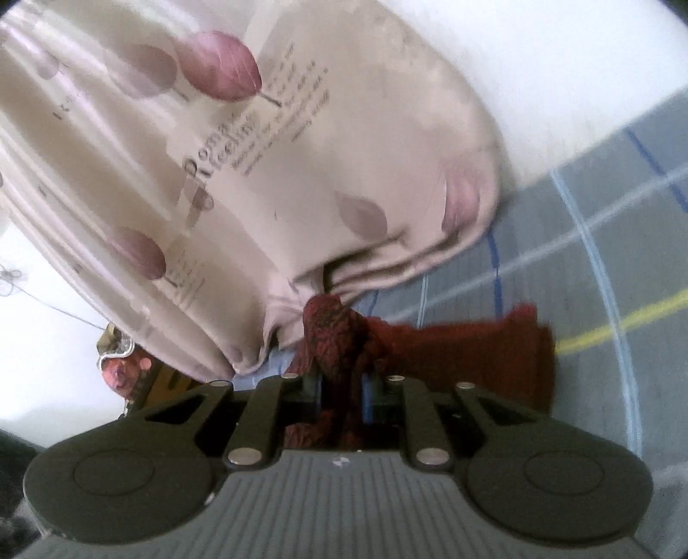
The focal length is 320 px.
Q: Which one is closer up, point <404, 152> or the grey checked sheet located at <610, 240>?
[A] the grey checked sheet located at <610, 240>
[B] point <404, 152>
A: [A] the grey checked sheet located at <610, 240>
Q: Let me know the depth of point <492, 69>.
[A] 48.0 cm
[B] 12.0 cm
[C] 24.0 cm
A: [C] 24.0 cm
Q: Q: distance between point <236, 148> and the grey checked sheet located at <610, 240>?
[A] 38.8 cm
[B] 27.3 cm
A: [A] 38.8 cm
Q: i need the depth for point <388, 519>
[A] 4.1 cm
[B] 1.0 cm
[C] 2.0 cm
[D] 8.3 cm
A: [A] 4.1 cm
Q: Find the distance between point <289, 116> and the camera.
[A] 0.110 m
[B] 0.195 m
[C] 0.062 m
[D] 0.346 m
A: [D] 0.346 m
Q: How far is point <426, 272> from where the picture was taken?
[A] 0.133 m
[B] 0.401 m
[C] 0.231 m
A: [B] 0.401 m
